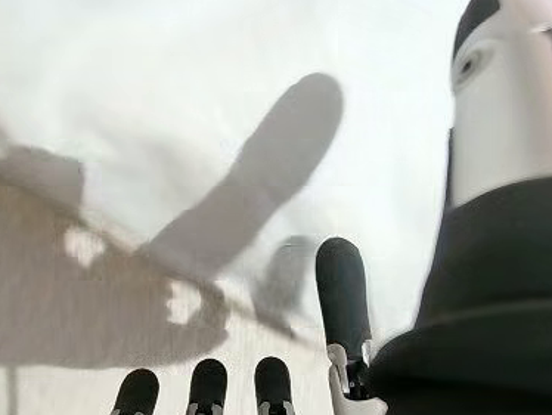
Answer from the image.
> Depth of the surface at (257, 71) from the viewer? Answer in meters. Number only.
0.127
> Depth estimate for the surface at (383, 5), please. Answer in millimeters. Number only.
129
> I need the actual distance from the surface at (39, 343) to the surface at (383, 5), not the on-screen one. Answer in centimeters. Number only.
17.2
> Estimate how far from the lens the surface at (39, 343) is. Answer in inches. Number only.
6.9
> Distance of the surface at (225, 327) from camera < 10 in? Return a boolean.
true
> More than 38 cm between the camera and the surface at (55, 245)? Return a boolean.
false
